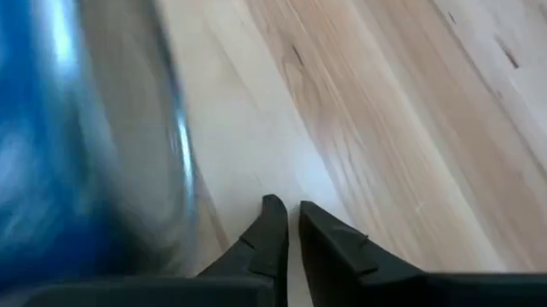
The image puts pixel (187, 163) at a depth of 0.115 metres.
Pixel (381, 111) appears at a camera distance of 0.123 metres.
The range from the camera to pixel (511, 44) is 0.134 metres.
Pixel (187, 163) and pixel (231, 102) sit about 0.029 metres from each other.
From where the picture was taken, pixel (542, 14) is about 0.138 metres away.
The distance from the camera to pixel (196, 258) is 0.107 metres.
